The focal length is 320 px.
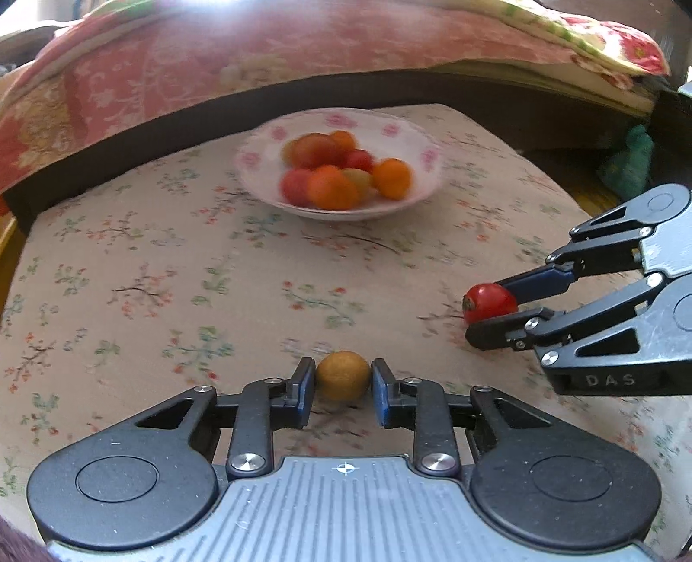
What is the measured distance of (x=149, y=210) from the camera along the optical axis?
0.838 ft

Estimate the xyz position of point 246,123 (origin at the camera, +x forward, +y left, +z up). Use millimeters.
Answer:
(332, 117, 199)

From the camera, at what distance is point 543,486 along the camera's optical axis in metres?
0.04

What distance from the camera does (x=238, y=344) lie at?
181 millimetres

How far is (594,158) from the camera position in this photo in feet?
2.76

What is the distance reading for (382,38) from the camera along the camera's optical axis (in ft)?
1.04

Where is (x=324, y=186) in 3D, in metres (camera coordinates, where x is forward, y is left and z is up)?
(0.205, 0.014, 0.069)

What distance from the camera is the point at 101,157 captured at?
270 mm

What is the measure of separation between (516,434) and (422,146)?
0.28 metres

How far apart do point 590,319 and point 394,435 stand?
108 mm

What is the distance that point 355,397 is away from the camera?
5.71 inches

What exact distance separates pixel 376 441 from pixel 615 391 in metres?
0.11

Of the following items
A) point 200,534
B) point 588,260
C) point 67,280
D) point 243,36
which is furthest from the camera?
point 243,36

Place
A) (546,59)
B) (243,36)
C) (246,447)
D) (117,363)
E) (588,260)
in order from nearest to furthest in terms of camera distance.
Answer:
(246,447)
(588,260)
(117,363)
(243,36)
(546,59)

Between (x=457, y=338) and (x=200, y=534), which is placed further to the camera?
(x=457, y=338)

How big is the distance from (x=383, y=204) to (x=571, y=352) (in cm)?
18.3

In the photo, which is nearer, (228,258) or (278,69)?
(228,258)

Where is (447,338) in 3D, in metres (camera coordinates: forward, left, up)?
(0.188, -0.062, -0.028)

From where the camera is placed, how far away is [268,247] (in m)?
0.23

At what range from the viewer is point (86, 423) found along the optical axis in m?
0.14

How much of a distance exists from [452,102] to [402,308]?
39.5 cm

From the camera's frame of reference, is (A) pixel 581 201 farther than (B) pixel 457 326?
Yes

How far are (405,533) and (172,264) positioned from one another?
23.1 cm
